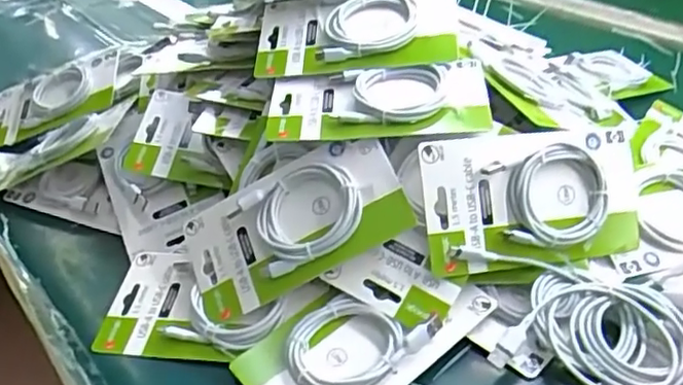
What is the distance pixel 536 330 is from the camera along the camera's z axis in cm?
46.6

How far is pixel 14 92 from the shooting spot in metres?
0.863

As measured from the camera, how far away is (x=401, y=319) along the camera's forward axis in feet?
1.551

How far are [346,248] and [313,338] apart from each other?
0.229ft

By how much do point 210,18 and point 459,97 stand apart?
34.1 centimetres

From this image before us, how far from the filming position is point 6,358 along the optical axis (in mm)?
1645

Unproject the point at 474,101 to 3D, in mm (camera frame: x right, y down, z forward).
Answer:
(110, -75, 534)

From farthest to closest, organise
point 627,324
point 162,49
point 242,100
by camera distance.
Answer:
1. point 162,49
2. point 242,100
3. point 627,324

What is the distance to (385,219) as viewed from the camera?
1.587ft

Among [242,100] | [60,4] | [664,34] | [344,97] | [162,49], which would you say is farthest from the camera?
[60,4]

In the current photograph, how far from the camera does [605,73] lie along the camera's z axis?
78.1cm

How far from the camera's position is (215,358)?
0.481 m

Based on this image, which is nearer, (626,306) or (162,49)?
(626,306)

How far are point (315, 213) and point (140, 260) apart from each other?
0.566ft

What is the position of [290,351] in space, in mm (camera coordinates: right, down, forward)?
(-36, 113, 460)

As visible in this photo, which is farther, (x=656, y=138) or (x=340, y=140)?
(x=656, y=138)

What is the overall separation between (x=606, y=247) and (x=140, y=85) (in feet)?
1.720

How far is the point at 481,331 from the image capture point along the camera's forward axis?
0.479 meters

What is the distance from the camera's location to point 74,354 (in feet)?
1.632

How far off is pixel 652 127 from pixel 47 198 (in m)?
0.615

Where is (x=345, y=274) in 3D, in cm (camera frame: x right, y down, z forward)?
(0.3, 6.2, 49.0)

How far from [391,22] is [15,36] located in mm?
935

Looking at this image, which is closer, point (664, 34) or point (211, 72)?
point (211, 72)
